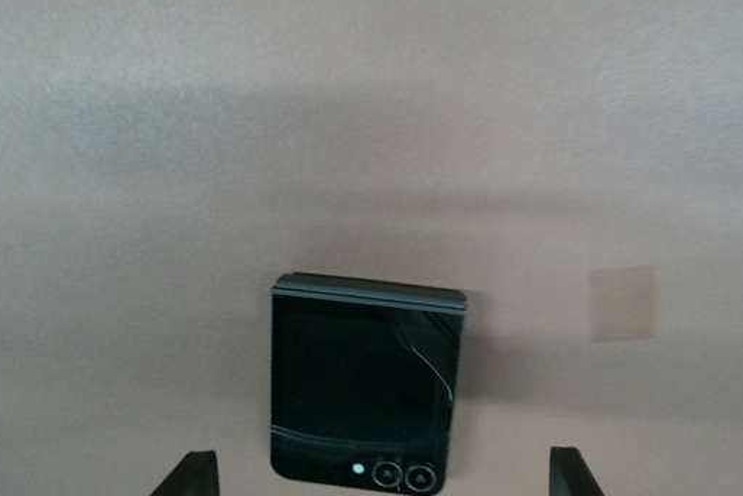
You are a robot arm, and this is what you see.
The estimated width of the small phone at 364,350 is 7.0 centimetres.
Seen from the camera, the small phone at 364,350 lies at a depth of 20.9 centimetres.
